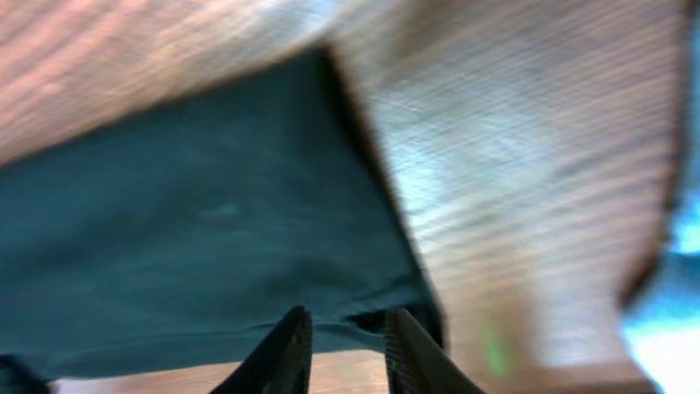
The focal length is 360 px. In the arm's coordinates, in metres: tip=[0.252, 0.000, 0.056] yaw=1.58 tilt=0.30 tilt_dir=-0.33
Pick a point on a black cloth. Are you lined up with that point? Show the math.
Black cloth: pixel (200, 219)
Where the gripper would land: (362, 190)
Gap right in the image: about -0.068 m
Gap up in the image: about -0.018 m
Image right, in the arm's axes = (cos(yaw), sin(yaw)) = (cos(1.58), sin(1.58)) = (-0.009, 1.000)
Image up, in the arm's axes = (-sin(yaw), cos(yaw)) = (-1.000, -0.009)
Move = gap right * image right + gap up * image up = -0.068 * (-0.009, 1.000) + (-0.018) * (-1.000, -0.009) = (0.019, -0.068) m
Goal = tip + move = (0.252, 0.000) + (0.019, -0.068) = (0.271, -0.068) m
Length of the move = sqrt(0.019^2 + (-0.068)^2) = 0.071 m
Lined up (within 0.02 m)? 0.071 >= 0.02, so no
